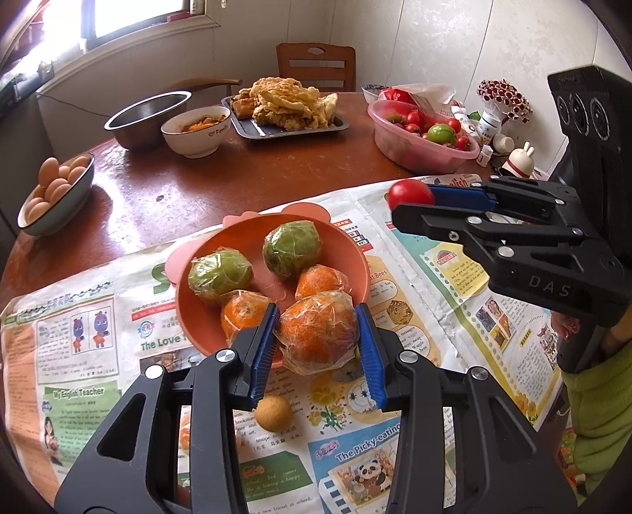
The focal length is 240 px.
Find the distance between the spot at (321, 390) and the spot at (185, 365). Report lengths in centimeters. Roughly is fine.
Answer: Roughly 11 centimeters in a straight line.
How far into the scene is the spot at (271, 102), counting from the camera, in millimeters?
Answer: Estimated at 378 millimeters.
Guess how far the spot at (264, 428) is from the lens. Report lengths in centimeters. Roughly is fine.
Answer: Its depth is about 12 centimeters.
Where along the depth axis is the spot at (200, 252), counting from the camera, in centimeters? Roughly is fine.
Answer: Estimated at 19 centimeters.
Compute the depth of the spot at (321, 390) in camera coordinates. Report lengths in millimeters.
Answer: Looks like 159 millimeters.
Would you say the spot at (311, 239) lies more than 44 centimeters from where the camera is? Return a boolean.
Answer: False
